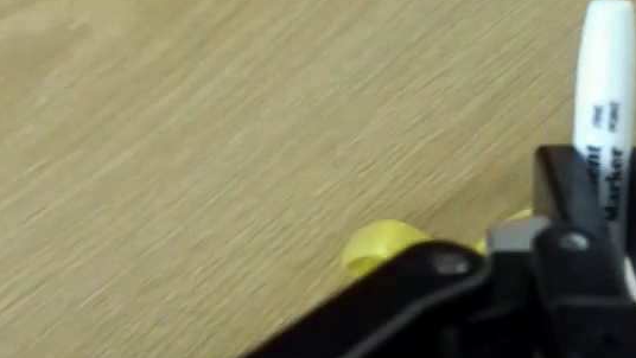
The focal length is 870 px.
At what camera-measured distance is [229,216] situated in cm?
41.2

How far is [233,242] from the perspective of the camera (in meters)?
0.411

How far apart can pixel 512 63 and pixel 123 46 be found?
197mm

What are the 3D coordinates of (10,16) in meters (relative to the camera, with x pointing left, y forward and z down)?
(0.133, 0.402, -0.072)

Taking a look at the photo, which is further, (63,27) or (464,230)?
(464,230)

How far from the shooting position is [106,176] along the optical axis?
403 millimetres

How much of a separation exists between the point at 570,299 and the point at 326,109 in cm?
33.0

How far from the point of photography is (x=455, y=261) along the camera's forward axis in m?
0.120

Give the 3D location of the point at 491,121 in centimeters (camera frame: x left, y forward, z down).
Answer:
(-9.1, 45.0, -3.0)

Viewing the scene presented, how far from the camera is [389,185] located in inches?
17.00

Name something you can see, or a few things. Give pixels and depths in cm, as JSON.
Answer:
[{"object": "pen", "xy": [608, 71], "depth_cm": 15.5}]

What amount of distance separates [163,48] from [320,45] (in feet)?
0.245

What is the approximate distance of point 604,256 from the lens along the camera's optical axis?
0.121m

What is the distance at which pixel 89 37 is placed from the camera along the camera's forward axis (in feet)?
1.341

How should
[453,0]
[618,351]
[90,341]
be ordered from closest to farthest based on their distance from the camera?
1. [618,351]
2. [90,341]
3. [453,0]

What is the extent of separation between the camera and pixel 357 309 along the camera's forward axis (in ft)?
0.367

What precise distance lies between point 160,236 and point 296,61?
4.08 inches

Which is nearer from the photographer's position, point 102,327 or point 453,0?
point 102,327
